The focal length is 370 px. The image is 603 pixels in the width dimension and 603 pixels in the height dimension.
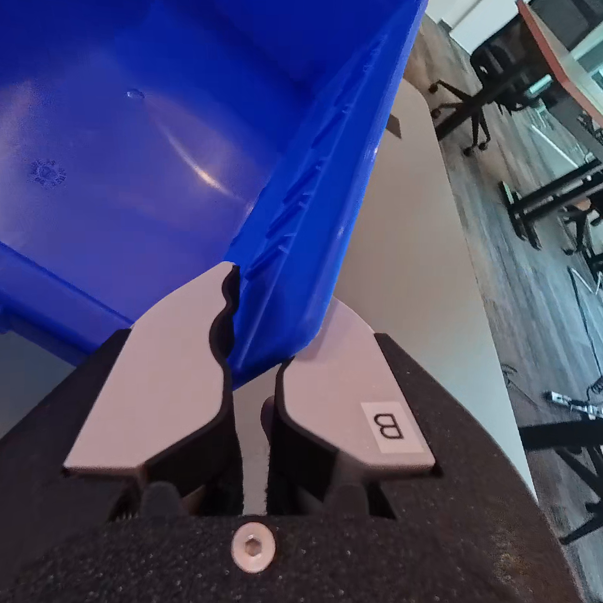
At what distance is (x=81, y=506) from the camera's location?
55 millimetres

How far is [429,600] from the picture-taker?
0.159 ft

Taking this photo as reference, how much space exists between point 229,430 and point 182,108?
0.214m

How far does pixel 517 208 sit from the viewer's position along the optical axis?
9.668 ft

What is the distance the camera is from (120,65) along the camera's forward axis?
0.202m

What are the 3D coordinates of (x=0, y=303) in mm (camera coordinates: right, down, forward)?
(-84, 1, 93)

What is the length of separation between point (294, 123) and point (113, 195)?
0.158 m

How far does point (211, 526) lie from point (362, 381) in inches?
1.71

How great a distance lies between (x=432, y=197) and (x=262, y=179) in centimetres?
33.0

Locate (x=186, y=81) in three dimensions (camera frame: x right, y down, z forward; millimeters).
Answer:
(-76, -143, 227)

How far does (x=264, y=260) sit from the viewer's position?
5.34 inches

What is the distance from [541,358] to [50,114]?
2575 mm

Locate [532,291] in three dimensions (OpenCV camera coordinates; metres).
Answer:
(1.475, -0.071, 2.593)

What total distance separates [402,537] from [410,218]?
41.9 centimetres

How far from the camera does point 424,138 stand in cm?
57.2

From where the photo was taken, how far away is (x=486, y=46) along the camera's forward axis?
2669mm

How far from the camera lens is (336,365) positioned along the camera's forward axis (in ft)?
0.285

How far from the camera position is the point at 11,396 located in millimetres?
145
